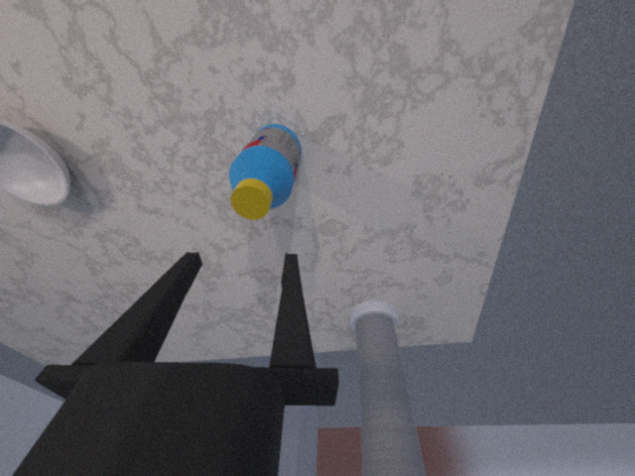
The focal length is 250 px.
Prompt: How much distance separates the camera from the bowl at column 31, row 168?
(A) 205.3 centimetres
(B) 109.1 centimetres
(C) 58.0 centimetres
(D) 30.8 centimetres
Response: D

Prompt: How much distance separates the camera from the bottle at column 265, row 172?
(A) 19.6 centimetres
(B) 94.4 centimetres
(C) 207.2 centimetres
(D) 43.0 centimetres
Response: A

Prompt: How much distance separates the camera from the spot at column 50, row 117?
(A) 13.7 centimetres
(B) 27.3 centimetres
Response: B

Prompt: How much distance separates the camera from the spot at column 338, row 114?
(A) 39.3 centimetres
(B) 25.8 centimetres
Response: B

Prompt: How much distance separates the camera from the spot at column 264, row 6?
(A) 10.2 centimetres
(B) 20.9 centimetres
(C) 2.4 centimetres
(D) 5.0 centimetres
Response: B

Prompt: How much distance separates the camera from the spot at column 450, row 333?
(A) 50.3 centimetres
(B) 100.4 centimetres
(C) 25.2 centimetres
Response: A

